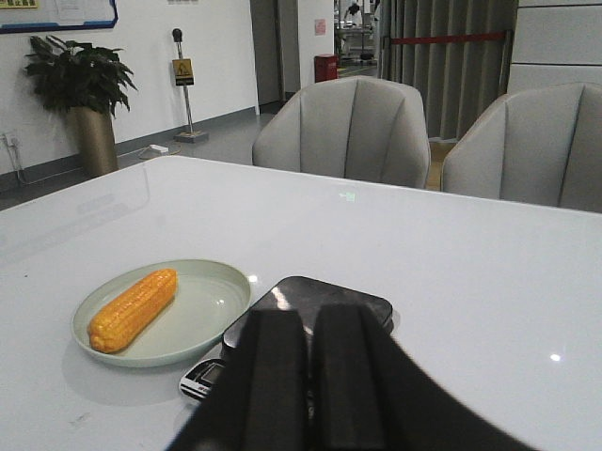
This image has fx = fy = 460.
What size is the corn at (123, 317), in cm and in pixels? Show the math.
Actual size ≈ 12.8 cm
Edge pixels: (94, 348), (172, 269)
Size in pixels = √((172 − 94)² + (348 − 269)²) = 111 px
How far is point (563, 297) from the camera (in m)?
0.556
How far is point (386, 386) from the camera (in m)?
0.078
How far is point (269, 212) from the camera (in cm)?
83.3
